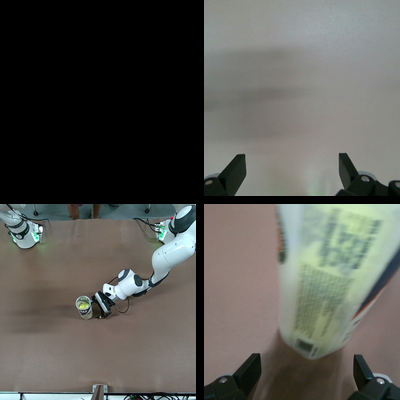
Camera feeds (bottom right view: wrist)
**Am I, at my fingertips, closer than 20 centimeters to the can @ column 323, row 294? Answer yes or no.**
yes

